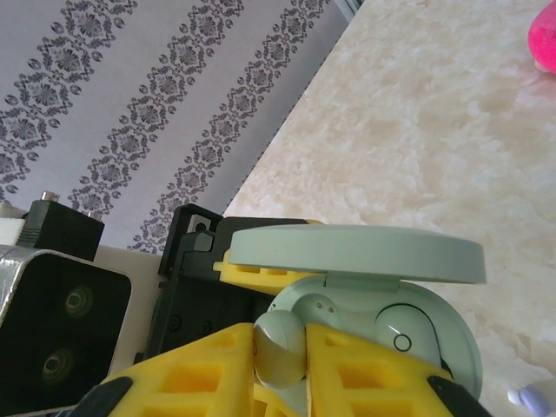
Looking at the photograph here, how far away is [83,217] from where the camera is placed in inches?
4.52

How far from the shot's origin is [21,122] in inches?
19.24

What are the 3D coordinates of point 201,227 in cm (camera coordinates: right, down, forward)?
(-3.6, 0.7, 16.1)

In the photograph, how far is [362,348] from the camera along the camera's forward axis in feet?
0.245

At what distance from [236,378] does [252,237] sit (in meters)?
0.030

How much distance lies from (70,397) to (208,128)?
59.2cm

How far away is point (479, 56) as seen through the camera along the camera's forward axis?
439mm

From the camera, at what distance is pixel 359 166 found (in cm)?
49.8

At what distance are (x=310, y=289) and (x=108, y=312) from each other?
0.217 feet

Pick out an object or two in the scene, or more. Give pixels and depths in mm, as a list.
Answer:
- mint earbud (280,347): 84 mm

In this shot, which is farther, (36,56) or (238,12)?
(238,12)

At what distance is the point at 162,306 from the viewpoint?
0.453ft

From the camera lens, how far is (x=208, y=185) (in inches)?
27.27

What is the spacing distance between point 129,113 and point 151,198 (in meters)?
0.158

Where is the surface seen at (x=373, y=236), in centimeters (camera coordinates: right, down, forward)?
(1.8, 0.5, 6.5)

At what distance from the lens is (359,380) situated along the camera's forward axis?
72mm

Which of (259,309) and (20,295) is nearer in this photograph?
(20,295)

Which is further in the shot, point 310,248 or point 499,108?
point 499,108
